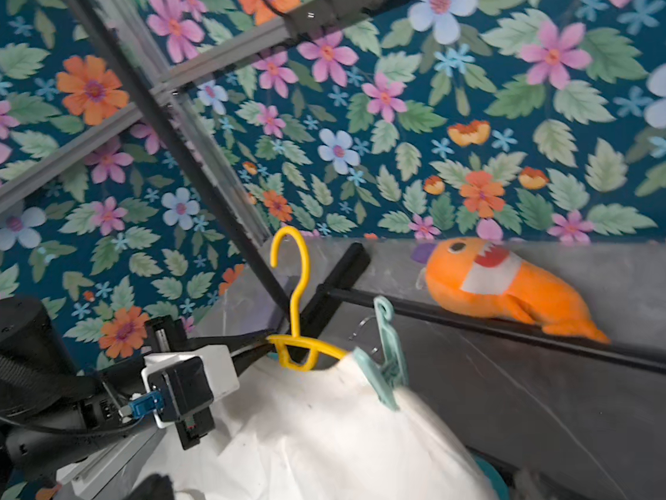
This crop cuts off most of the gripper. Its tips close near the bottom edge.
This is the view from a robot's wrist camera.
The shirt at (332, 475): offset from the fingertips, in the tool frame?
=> 0.3 centimetres left, 14.4 centimetres down and 11.6 centimetres forward
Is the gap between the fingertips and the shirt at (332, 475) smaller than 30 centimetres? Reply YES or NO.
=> YES
